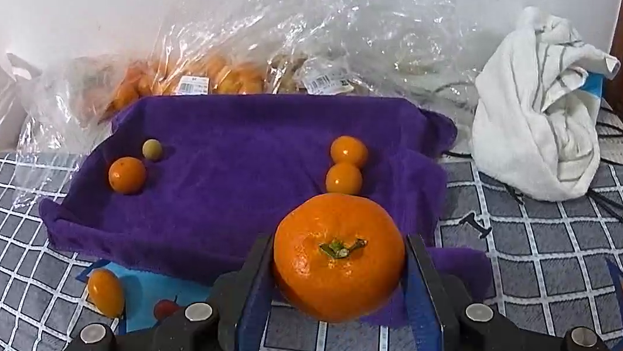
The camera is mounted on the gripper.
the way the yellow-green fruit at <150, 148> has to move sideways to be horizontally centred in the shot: right.
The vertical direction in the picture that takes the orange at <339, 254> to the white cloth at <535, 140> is up.
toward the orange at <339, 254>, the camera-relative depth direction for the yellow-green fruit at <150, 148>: closer
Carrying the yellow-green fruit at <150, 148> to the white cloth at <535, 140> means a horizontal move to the right in the frame.
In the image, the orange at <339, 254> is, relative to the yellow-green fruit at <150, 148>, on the right.
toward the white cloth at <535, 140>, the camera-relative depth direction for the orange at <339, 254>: farther
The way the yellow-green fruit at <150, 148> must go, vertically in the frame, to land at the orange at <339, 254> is down.
